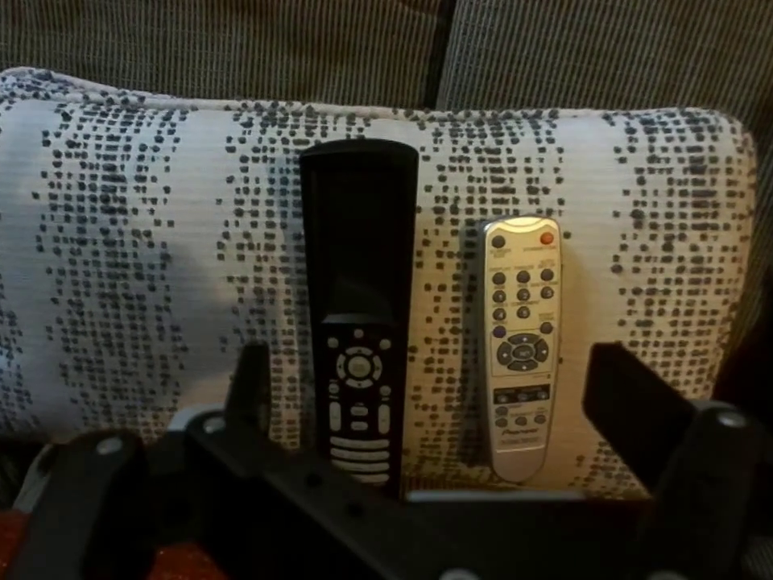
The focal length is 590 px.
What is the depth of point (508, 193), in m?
0.35
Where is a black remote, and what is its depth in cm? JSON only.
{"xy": [357, 170], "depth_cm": 30.7}
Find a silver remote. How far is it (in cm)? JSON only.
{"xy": [518, 242], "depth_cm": 33.3}
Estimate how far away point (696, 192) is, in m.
0.35
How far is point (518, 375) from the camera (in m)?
0.35
